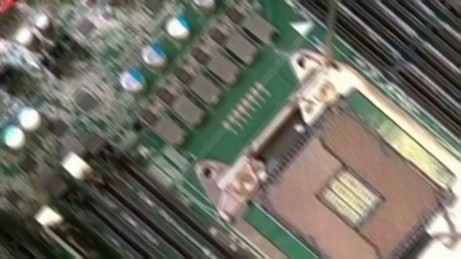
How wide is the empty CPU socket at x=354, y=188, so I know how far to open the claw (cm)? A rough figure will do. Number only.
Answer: 6
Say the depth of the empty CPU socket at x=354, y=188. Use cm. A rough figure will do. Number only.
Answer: 22
